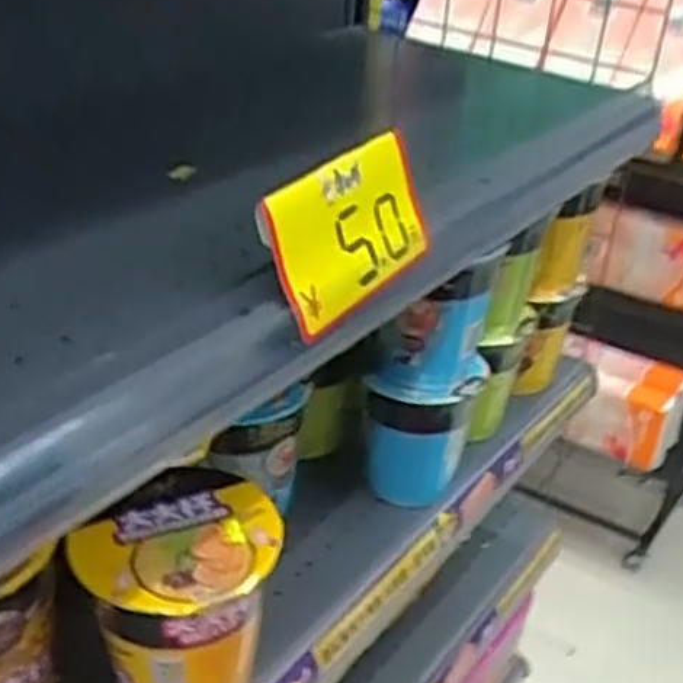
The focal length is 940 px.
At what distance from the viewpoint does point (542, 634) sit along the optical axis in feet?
6.069

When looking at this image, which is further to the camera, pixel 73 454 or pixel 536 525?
pixel 536 525

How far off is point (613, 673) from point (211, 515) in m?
1.574

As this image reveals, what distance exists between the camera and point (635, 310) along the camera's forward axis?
184.2 centimetres

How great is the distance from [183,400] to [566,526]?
5.595ft

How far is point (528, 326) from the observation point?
2.752 ft

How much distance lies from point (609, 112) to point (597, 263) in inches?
40.85

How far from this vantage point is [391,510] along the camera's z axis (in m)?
0.783

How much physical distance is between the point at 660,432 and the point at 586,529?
30.5 centimetres

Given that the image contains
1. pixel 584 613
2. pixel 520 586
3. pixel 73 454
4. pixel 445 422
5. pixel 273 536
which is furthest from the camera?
pixel 584 613

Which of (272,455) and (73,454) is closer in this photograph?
(73,454)

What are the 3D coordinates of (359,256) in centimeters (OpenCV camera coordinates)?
(1.0, -4.6, 52.3)

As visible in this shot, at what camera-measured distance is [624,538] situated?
2017mm

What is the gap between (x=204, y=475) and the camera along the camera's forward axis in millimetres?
585

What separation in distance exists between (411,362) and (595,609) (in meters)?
1.390

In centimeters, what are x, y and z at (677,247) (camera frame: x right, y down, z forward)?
(63.8, -17.8, 177.1)

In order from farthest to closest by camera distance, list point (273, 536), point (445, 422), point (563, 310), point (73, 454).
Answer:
point (563, 310), point (445, 422), point (273, 536), point (73, 454)

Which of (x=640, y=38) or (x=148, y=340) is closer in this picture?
(x=148, y=340)

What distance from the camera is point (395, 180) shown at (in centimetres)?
54.2

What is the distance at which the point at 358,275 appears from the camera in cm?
52.1

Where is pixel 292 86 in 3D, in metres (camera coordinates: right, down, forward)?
(-0.052, -0.280, 1.084)

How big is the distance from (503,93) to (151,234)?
0.498 m

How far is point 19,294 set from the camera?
18.55 inches
